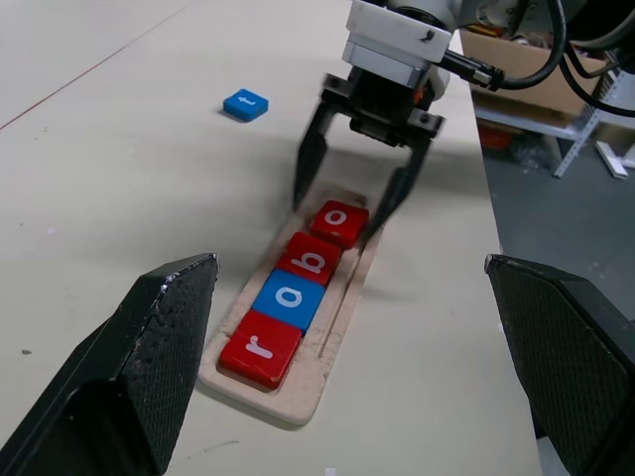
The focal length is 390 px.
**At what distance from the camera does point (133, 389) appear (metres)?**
~0.060 m

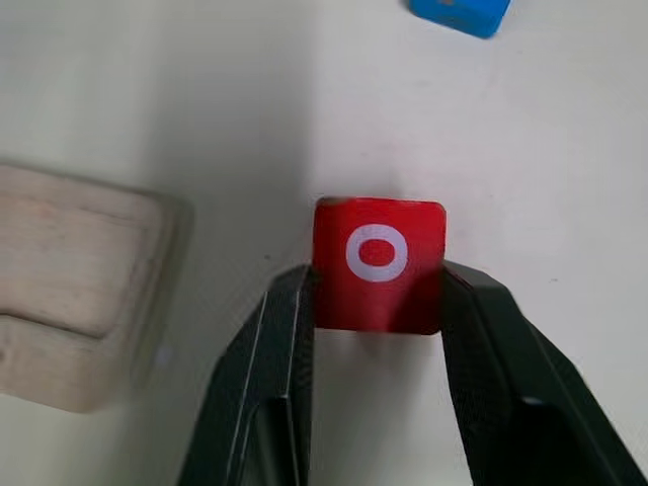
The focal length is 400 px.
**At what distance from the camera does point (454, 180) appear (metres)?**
~0.140 m

